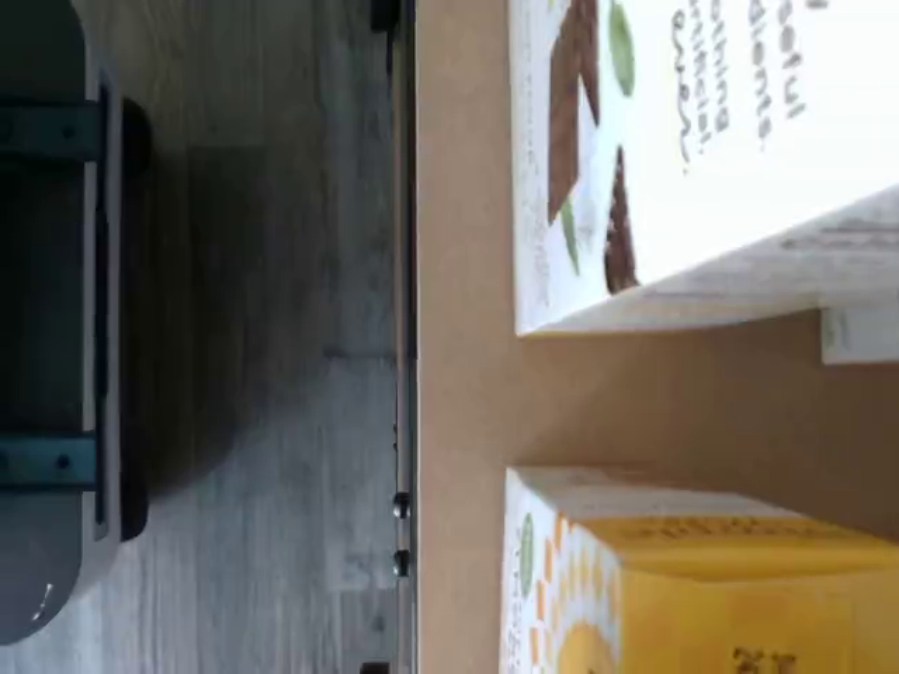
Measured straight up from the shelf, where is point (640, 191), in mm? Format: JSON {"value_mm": 136}
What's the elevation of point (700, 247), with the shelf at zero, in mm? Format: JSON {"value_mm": 155}
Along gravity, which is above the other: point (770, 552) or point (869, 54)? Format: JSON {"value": "point (869, 54)"}
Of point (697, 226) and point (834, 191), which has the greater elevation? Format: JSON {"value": "point (834, 191)"}
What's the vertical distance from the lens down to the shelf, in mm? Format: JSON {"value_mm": 252}
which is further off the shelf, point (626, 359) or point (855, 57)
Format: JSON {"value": "point (855, 57)"}
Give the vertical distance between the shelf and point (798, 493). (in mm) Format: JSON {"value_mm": 0}
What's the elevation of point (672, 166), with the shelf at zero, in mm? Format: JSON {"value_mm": 149}
